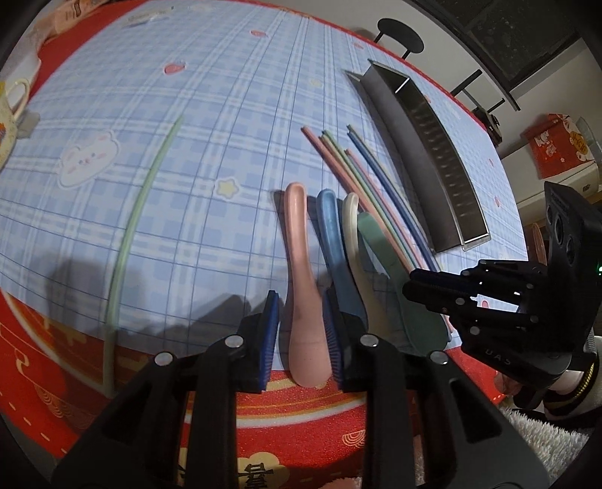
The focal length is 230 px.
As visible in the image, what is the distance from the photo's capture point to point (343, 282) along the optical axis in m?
0.17

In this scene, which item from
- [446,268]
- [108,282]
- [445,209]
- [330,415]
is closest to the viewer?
[108,282]

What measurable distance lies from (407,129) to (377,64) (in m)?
0.13

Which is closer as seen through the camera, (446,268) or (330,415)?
(330,415)

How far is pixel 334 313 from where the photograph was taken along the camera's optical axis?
9.9 centimetres

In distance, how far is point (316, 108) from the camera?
0.22 m

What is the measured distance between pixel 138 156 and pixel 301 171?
0.14 m

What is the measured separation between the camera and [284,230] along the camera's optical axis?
0.17m

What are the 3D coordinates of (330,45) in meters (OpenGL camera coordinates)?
(0.052, 0.346, -0.299)

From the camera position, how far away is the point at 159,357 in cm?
6.3

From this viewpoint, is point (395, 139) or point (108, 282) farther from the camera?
point (395, 139)

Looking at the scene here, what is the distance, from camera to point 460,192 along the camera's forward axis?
0.25m

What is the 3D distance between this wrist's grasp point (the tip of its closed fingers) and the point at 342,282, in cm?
4.9

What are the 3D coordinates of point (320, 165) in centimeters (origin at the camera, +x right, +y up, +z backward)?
(1.8, 6.9, -20.1)

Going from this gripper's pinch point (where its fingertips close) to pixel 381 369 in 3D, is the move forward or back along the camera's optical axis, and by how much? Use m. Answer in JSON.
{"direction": "back", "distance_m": 0.068}

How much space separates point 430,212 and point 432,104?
327 millimetres

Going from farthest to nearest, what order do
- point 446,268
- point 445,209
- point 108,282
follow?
point 446,268, point 445,209, point 108,282

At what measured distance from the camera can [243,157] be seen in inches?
6.91

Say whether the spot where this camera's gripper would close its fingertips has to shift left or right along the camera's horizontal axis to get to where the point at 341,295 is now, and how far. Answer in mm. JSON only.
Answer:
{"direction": "right", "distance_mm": 30}

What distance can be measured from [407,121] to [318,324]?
0.24m

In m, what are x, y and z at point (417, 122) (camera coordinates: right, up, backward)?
(0.182, 0.185, -0.294)

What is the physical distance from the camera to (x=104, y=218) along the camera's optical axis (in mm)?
122

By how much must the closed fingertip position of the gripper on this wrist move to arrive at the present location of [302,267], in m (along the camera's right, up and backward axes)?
(0.001, 0.017, -0.030)

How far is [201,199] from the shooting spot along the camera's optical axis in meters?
0.15

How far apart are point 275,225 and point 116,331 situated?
139 mm

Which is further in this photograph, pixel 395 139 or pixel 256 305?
pixel 395 139

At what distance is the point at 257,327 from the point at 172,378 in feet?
0.14
